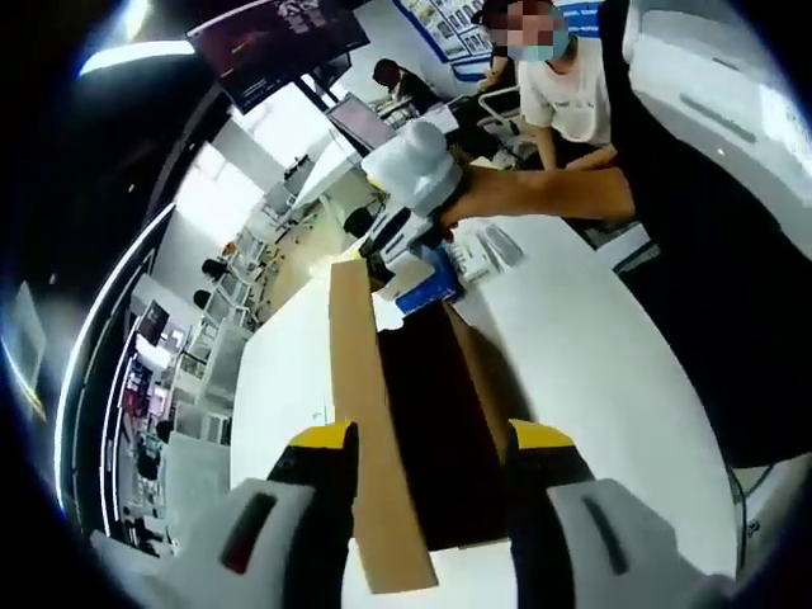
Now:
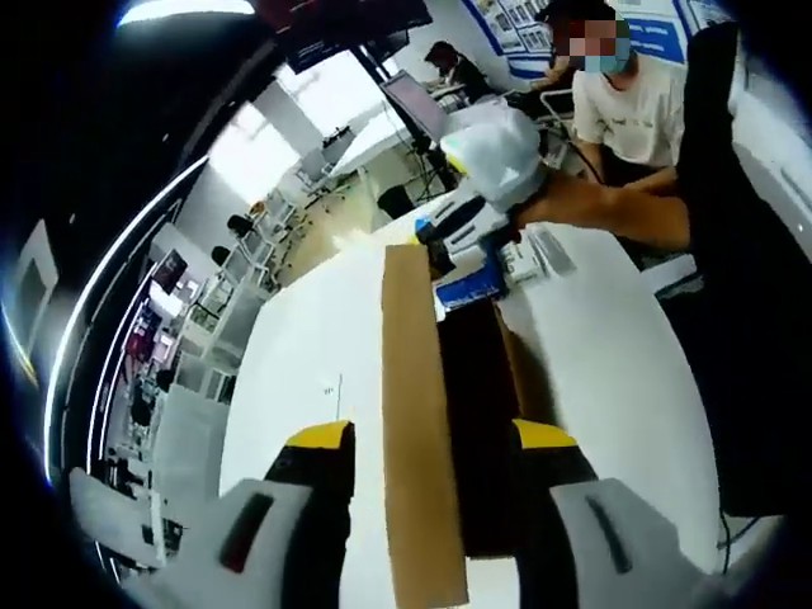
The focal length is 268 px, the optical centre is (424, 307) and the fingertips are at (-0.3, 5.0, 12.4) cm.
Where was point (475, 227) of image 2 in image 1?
[403, 235]
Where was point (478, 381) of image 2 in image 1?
[439, 380]
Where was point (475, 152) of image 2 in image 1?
[389, 167]
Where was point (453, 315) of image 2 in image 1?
[409, 321]
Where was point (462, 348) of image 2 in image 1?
[418, 353]
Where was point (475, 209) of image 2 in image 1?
[403, 219]
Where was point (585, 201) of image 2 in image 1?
[512, 190]
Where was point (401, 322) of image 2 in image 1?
[344, 336]
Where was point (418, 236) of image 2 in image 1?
[360, 251]
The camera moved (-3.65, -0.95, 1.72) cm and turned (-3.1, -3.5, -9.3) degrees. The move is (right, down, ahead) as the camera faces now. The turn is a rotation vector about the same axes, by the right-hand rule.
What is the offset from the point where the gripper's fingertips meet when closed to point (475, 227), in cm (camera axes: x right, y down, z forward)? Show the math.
In image 1: (403, 235)
Lens distortion: small
With the camera's turn undone = (403, 235) rotated by (3.1, 3.5, 9.3) degrees = (432, 218)
Parallax in x = 432 - 475 = -43 px
Pixels from centre = 432 - 424 = 8 px
Depth = (focal length * move right - pixels from centre * move ahead) / parallax = (268 * (-3.65) - 8 * 1.72) / (-43) = (-978.2 - 13.76) / (-43) = -991.96 / (-43) = 23.1 cm
Right of the camera ≈ 4.6 cm
Down from the camera ≈ -7.2 cm
From the fingertips = (right, down, depth) - fingertips = (4.6, -7.2, 23.1) - (-0.3, 5.0, 12.4) = (4.9, -12.2, 10.7) cm
Would the fingertips close on that exact spot? no
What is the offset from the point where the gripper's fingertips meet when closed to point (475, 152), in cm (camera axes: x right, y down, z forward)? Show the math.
In image 1: (389, 167)
Lens distortion: too large to triangulate
Depth by eye ≈ 17.5 cm
Right of the camera ≈ 3.8 cm
Down from the camera ≈ -11.6 cm
From the fingertips = (right, down, depth) - fingertips = (3.8, -11.6, 17.5) - (-0.3, 5.0, 12.4) = (4.1, -16.6, 5.1) cm
Would the fingertips close on that exact spot? no
